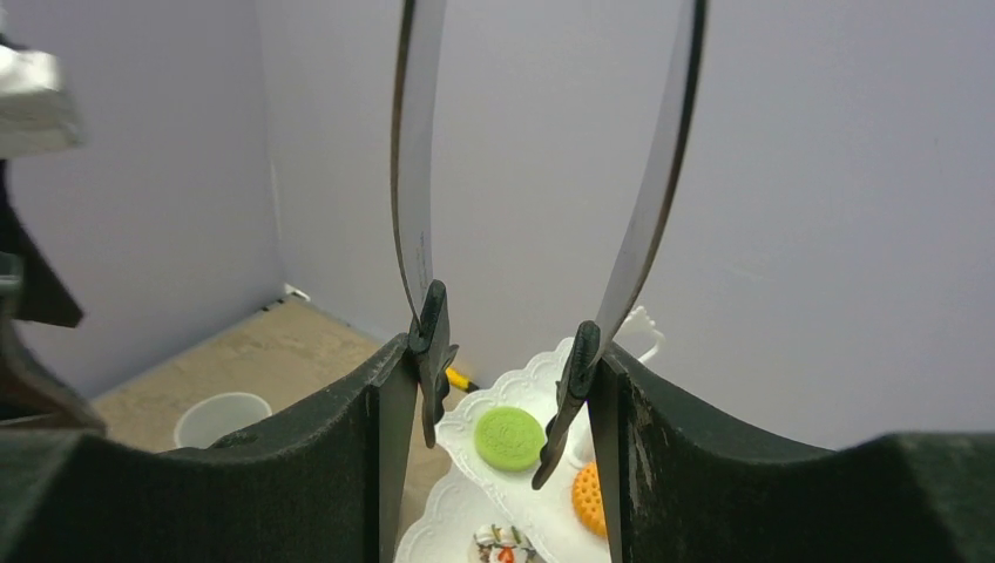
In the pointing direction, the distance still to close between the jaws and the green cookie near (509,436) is 4 cm.
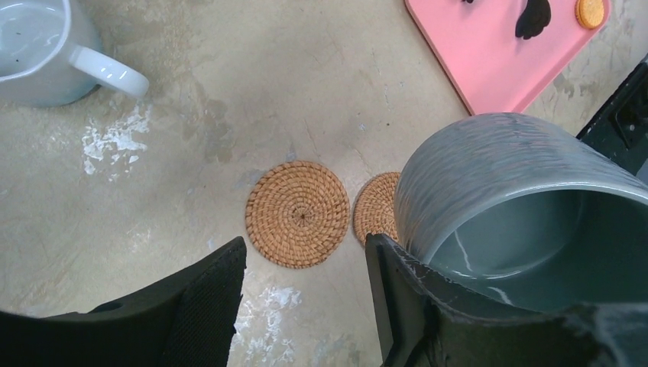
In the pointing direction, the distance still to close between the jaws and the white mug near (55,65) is 10 cm.
